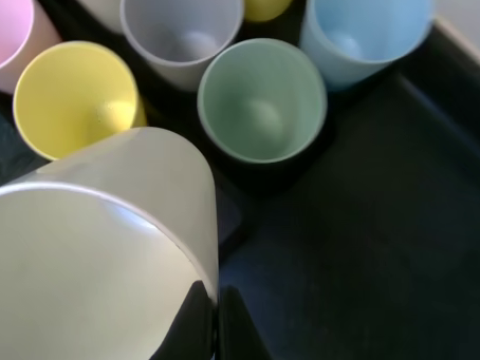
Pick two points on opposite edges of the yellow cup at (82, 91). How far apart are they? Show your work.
Physical size ~ 7.5 cm
Edges: (15, 118), (131, 73)
Apparent size = sqrt((131 - 15)**2 + (118 - 73)**2) = 124 px
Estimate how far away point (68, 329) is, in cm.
11.4
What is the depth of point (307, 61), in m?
0.22
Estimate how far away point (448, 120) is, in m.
0.30
